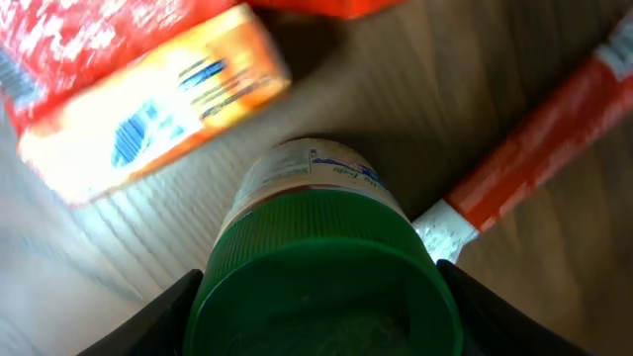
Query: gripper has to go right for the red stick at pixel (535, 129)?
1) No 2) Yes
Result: 2)
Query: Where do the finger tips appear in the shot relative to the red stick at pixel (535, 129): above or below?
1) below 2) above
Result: 1)
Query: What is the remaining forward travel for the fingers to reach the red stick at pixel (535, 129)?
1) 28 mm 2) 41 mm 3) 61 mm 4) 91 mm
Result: 3)
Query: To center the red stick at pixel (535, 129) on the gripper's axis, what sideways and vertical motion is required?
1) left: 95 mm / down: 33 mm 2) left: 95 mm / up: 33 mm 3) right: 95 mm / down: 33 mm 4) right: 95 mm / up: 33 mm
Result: 4)
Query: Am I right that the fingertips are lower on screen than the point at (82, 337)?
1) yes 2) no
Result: 2)
